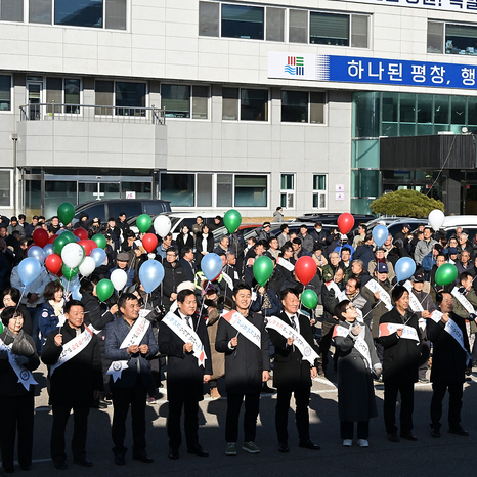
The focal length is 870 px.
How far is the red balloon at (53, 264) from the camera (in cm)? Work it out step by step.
Edges: (54, 253), (54, 274)
True span ≈ 32.8 cm
Span in the image = 274 - 253 = 21 px
Depth = focal length * true span / span in the image = 870 * 32.8 / 21 = 1358.9 cm
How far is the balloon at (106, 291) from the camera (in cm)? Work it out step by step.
Edges: (104, 278), (104, 301)
True span ≈ 30.0 cm
Span in the image = 301 - 278 = 23 px
Depth = focal length * true span / span in the image = 870 * 30.0 / 23 = 1134.8 cm
